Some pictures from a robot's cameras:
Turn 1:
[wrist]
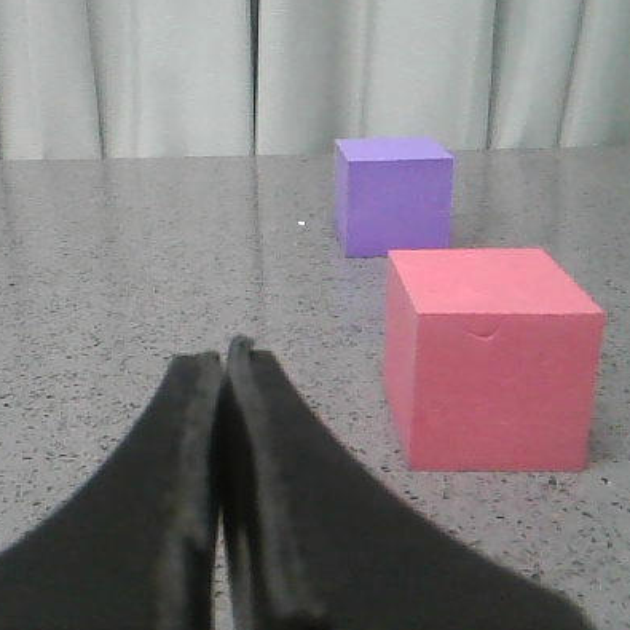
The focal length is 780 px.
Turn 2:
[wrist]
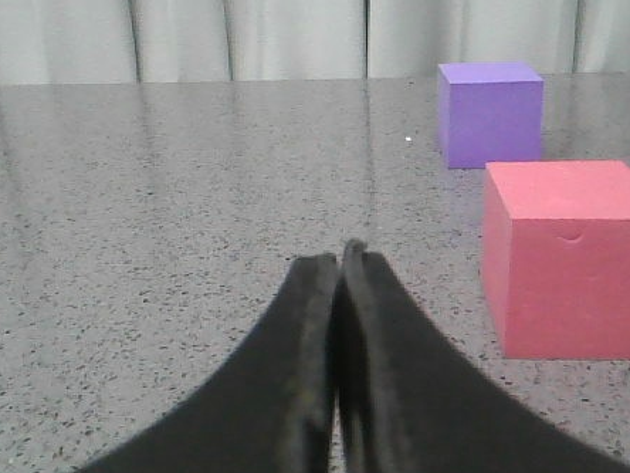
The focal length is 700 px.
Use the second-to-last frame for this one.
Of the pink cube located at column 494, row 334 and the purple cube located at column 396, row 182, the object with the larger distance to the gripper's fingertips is the purple cube.
